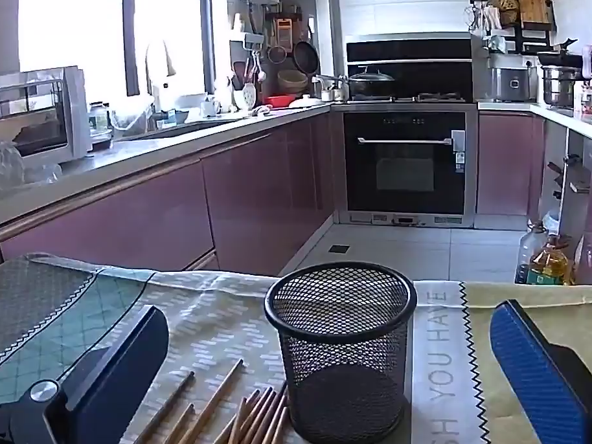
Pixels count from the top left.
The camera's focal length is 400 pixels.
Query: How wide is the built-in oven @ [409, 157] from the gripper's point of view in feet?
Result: 2.7
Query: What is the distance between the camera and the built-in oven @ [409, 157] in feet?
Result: 7.9
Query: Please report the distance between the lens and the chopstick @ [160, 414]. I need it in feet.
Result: 0.8
